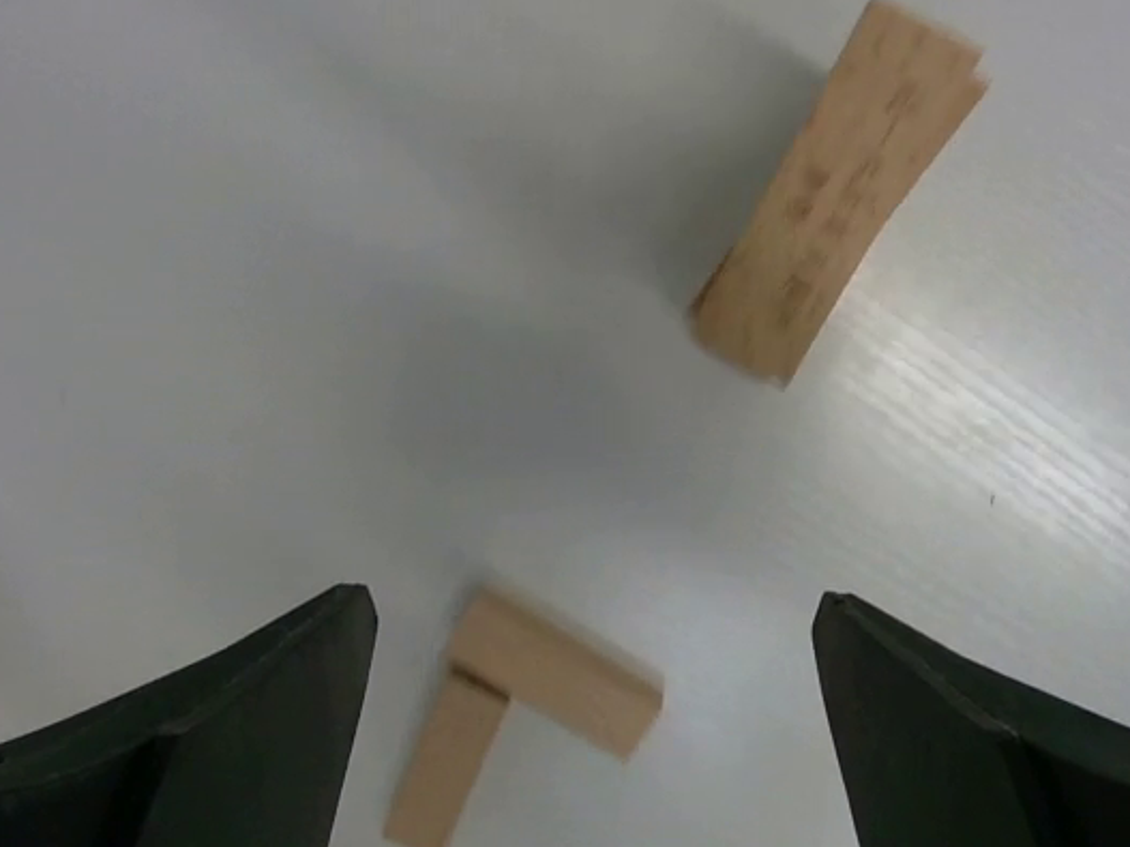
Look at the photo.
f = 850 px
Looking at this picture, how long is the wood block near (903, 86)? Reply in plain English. Maybe 74 millimetres.
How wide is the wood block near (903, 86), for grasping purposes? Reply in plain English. 24 millimetres
